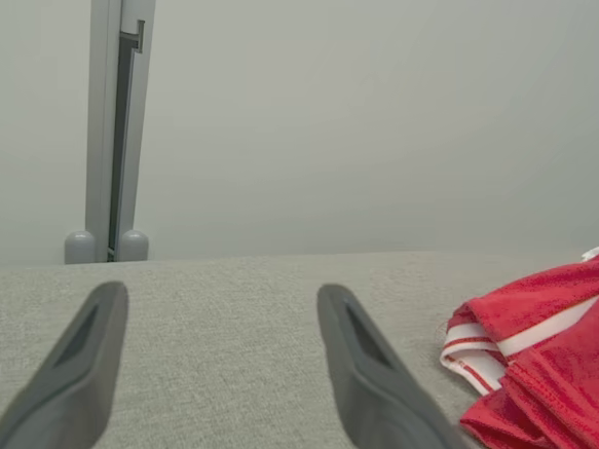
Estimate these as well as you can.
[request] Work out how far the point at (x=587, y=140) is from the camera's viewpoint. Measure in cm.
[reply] Close to 97 cm.
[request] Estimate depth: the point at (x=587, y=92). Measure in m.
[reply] Close to 0.92 m.
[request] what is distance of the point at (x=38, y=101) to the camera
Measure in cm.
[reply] It's roughly 56 cm from the lens.
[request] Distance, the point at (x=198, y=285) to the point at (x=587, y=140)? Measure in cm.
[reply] Close to 87 cm.
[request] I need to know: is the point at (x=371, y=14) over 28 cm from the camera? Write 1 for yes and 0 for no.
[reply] 1
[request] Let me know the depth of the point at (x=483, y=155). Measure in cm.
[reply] Depth: 88 cm.
